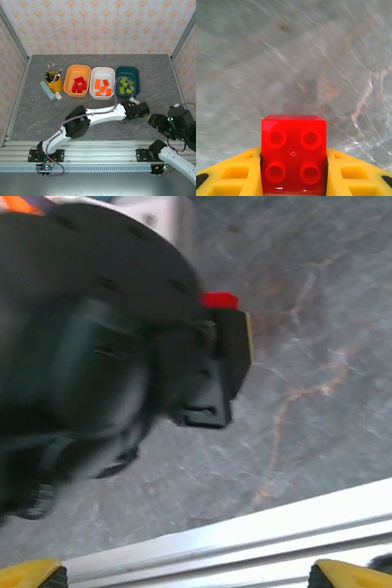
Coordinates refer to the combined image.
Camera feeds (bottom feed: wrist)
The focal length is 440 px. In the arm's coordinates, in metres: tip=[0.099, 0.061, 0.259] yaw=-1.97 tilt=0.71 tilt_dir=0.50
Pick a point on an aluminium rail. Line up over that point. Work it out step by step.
Aluminium rail: at (269, 530)
Going straight down, the gripper lands at: (389, 454)
Gap right in the picture: about -0.088 m
Gap up in the picture: about -0.067 m
Picture right, in the arm's axes = (cos(yaw), sin(yaw)) = (cos(-1.97), sin(-1.97)) = (-0.389, -0.921)
Picture up, in the arm's axes = (-sin(yaw), cos(yaw)) = (0.921, -0.389)
Move = gap right * picture right + gap up * picture up = -0.088 * (-0.389, -0.921) + (-0.067) * (0.921, -0.389) = (-0.027, 0.107) m
New position = tip + move = (0.099, 0.061) + (-0.027, 0.107) = (0.072, 0.168) m
Length of the move = sqrt((-0.027)^2 + 0.107^2) = 0.110 m
Lined up before moving (within 0.02 m)? 0.110 >= 0.02, so no
